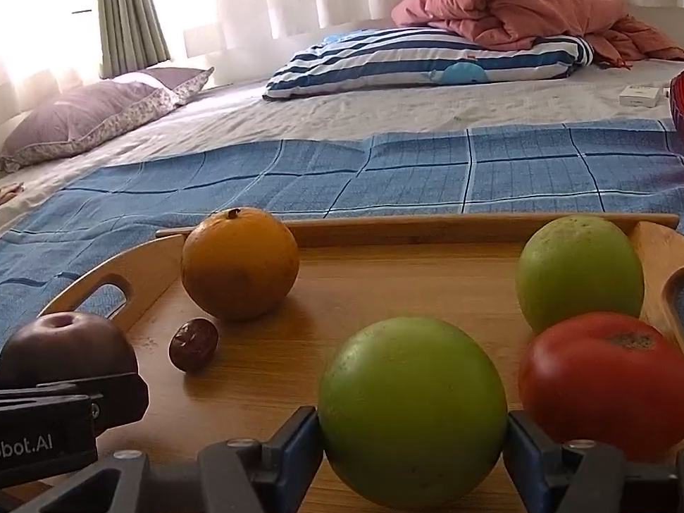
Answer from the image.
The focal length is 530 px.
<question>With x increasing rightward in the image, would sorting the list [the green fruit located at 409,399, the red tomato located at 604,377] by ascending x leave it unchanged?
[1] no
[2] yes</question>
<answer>[2]</answer>
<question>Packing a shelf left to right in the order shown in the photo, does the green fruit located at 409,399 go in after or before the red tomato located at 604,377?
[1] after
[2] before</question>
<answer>[2]</answer>
